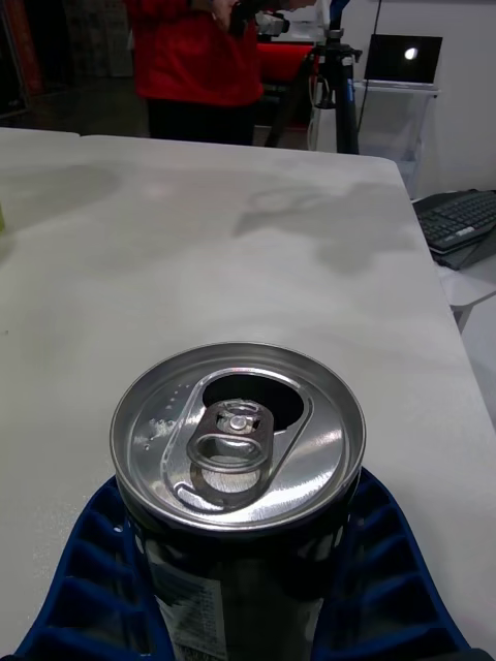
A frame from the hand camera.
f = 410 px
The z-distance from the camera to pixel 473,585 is 15.7cm.
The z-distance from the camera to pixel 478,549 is 16.8cm.
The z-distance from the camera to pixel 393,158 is 226.4cm.
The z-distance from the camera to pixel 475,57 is 197.0cm.
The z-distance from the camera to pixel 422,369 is 26.2cm.
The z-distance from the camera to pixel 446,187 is 231.9cm.
